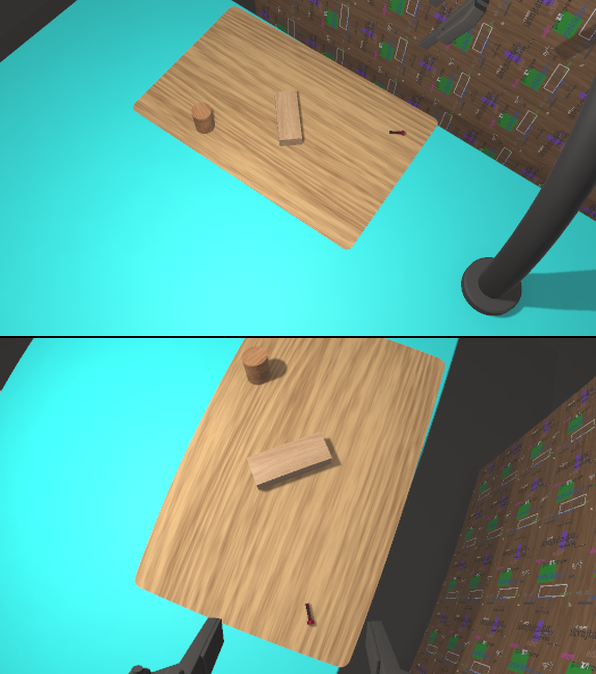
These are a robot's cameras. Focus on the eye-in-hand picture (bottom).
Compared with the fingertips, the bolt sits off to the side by 0.2 centimetres to the right.
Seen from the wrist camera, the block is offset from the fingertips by 2.5 centimetres to the left.
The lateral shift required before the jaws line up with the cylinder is 7.1 centimetres to the left.
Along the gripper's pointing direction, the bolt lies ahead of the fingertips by 26.2 centimetres.
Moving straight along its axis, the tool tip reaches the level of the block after 33.1 centimetres.
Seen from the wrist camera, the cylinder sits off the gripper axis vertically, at 18.0 centimetres up.
